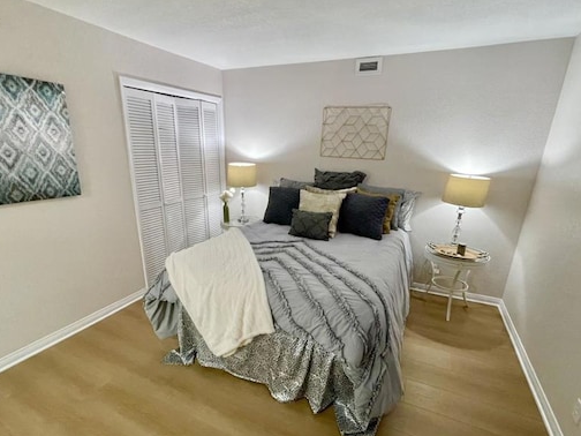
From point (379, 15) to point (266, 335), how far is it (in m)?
2.24

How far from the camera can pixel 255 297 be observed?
5.48 ft

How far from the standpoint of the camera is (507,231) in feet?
9.20

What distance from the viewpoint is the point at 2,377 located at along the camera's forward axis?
184 cm

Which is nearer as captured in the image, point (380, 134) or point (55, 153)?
point (55, 153)

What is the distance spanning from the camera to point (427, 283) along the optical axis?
3208 mm

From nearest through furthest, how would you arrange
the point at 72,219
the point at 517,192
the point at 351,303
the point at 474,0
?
1. the point at 351,303
2. the point at 474,0
3. the point at 72,219
4. the point at 517,192

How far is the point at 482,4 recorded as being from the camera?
1.89m

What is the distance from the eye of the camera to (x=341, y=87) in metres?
3.23

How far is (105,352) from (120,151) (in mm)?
1695

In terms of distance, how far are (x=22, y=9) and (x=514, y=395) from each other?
4.01 meters

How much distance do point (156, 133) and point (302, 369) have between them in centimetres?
259

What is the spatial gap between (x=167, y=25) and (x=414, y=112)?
2322mm

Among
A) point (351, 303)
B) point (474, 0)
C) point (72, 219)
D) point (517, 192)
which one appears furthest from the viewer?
point (517, 192)

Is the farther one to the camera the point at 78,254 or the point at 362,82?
the point at 362,82

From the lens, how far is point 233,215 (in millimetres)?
4104

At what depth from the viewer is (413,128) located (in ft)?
9.87

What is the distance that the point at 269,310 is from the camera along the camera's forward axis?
1631 millimetres

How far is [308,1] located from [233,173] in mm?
1933

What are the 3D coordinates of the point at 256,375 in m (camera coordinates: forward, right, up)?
(1.81, -0.22, -1.03)

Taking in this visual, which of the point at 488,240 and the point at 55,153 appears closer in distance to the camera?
the point at 55,153

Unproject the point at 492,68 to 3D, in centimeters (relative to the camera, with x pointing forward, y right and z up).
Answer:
(266, 177, 129)

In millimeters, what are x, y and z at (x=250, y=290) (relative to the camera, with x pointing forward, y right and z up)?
(1694, -238, -437)
